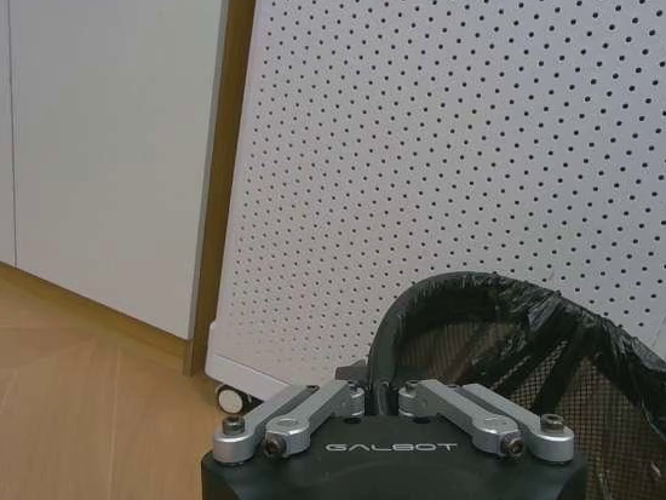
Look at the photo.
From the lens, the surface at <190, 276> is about 0.752 meters away.
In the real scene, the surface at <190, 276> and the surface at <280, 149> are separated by 0.261 meters, point to point.
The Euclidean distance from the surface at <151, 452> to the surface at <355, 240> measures 0.395 meters.
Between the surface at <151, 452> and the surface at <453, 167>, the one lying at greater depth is the surface at <151, 452>.
